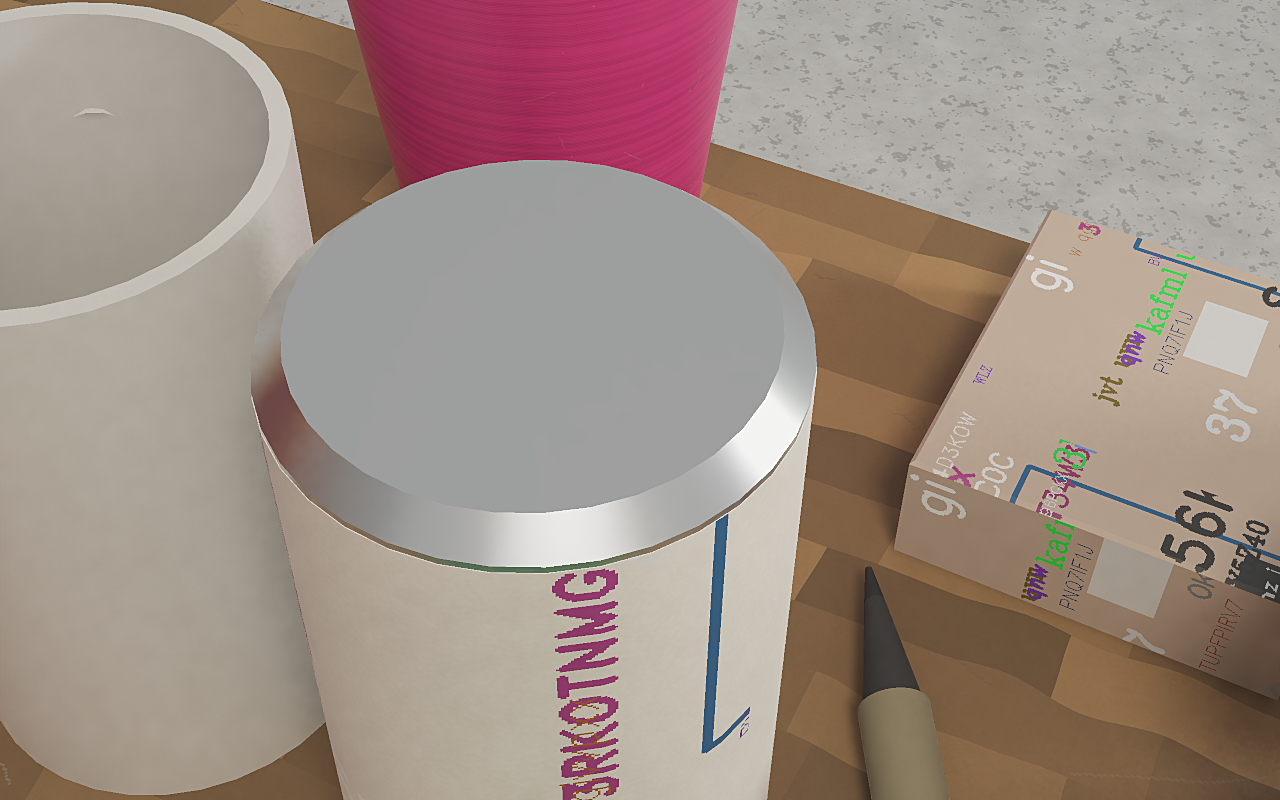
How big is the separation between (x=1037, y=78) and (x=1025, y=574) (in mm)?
1485

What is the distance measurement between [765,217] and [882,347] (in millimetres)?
48

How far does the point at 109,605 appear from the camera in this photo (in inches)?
10.09

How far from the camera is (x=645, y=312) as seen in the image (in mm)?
201

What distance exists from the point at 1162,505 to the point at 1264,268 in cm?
132.0

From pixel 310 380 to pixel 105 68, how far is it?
3.90 inches

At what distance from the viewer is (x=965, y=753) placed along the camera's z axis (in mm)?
302

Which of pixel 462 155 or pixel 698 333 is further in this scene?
pixel 462 155

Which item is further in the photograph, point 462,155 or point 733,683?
point 462,155

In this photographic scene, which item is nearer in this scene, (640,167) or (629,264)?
(629,264)

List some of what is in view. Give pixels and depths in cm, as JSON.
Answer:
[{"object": "can", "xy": [541, 485], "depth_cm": 18.3}]

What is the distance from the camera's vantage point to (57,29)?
0.856ft

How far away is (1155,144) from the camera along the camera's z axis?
1.654m

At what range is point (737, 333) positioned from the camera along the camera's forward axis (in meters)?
0.199

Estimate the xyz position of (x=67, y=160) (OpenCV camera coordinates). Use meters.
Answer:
(-0.092, -0.038, 0.278)

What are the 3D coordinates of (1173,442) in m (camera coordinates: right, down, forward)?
(0.097, 0.008, 0.316)

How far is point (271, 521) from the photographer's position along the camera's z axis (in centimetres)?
26.3

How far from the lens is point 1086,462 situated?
12.31 inches
